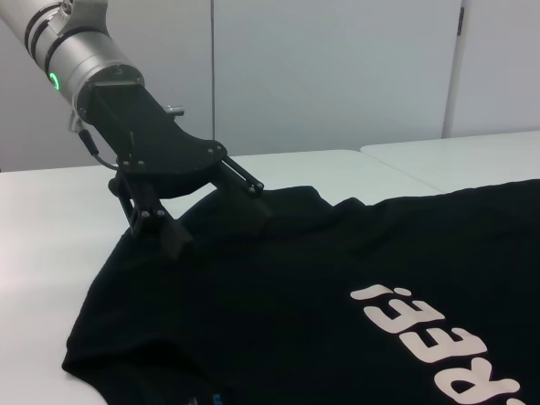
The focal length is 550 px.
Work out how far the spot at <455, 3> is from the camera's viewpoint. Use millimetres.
~901 millimeters
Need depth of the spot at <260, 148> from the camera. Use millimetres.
~927 millimeters
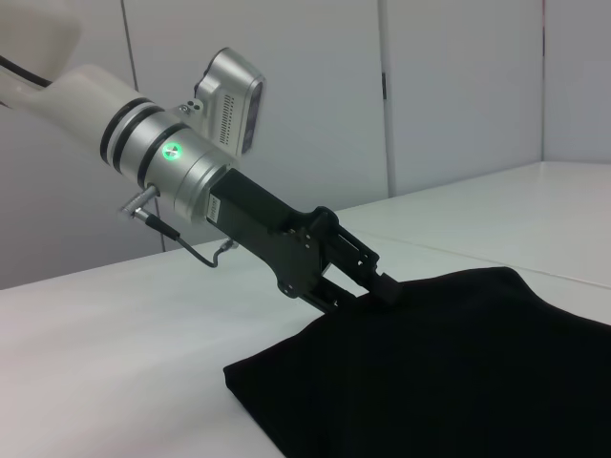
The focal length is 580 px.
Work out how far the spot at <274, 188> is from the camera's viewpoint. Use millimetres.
~953 millimeters
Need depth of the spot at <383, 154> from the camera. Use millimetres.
~1028 millimeters
